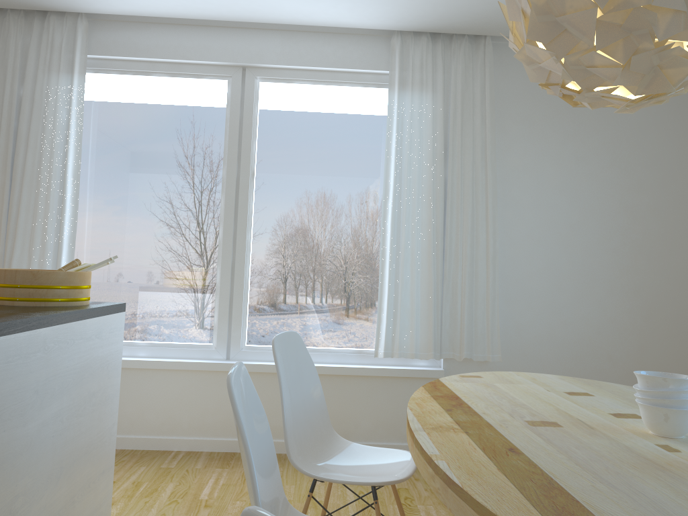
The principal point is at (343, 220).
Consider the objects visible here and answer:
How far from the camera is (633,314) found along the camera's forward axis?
12.6 feet

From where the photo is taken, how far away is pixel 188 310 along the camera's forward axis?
382 cm

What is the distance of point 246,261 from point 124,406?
1.16 metres

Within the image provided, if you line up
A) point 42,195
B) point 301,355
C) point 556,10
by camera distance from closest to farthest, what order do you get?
1. point 556,10
2. point 301,355
3. point 42,195

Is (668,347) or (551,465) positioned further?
(668,347)

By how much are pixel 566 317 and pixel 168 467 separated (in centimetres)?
258

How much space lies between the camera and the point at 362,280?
3888 mm

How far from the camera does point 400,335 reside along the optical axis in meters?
3.65

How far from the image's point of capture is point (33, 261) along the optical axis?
142 inches

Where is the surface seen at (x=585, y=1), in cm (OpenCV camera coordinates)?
(56, -51, 139)

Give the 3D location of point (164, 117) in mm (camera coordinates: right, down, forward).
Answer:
(-1186, -677, 3925)

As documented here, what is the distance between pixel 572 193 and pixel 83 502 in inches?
128

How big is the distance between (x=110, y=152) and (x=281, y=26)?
1392mm

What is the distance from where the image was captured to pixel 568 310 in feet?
12.6

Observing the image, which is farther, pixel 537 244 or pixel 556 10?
pixel 537 244

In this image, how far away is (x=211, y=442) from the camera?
366 cm

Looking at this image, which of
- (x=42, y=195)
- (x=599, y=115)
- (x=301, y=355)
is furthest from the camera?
(x=599, y=115)

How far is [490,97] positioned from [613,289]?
148 cm

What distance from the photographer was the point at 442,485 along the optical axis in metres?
1.22

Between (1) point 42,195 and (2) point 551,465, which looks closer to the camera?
(2) point 551,465

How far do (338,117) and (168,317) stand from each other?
171 cm

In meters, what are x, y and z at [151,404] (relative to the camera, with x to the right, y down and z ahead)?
(-1.19, 1.14, 3.67)

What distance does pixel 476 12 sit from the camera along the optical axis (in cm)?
355
